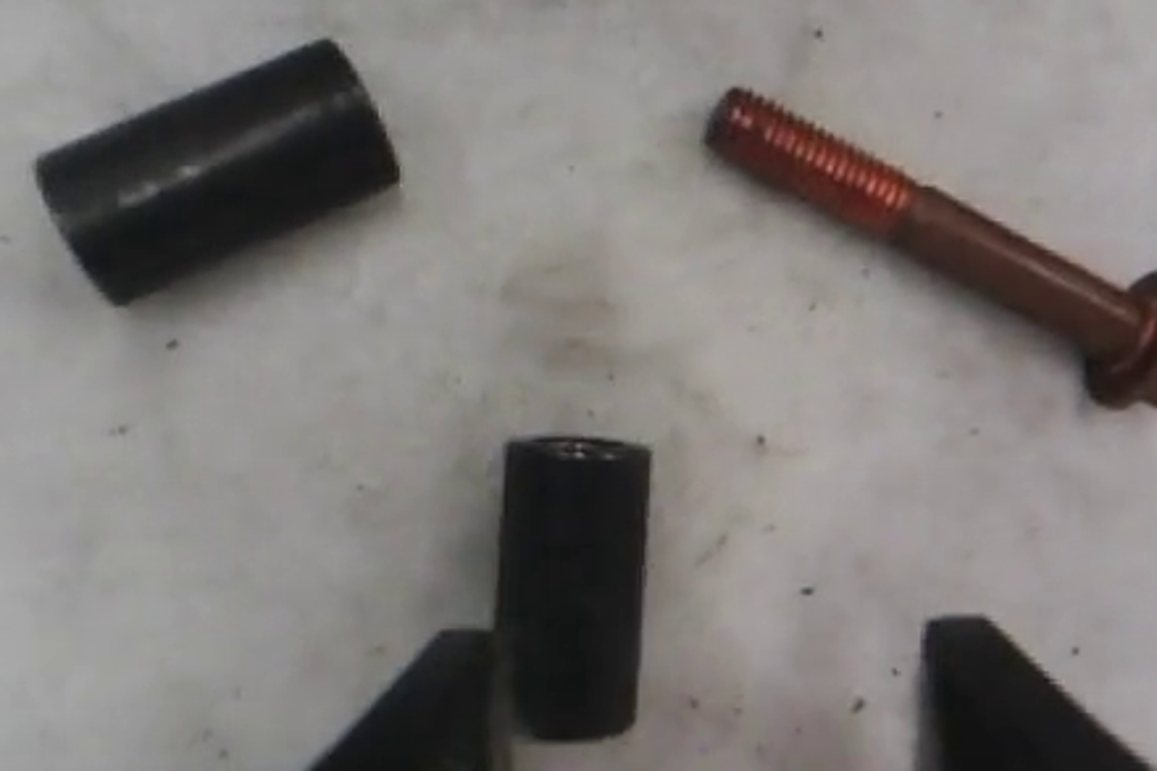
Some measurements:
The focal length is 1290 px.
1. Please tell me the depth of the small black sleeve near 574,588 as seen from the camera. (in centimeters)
Approx. 14.6 cm
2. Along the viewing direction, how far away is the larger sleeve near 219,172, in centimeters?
Approx. 13.3 cm
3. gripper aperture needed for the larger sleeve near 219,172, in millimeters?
Approx. 16 mm
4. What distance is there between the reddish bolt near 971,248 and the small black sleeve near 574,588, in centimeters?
Approx. 6.5 cm
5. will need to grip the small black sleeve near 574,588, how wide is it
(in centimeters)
Approx. 1.7 cm
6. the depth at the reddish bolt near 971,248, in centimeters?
Approx. 16.4 cm
